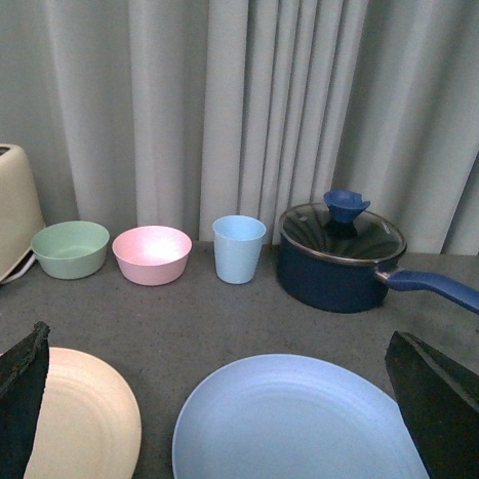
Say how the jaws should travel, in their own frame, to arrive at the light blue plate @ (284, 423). Right 9.1 cm; down 27.0 cm; forward 18.1 cm
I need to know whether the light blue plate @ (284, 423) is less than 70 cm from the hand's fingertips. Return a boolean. True
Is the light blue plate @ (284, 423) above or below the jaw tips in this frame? Below
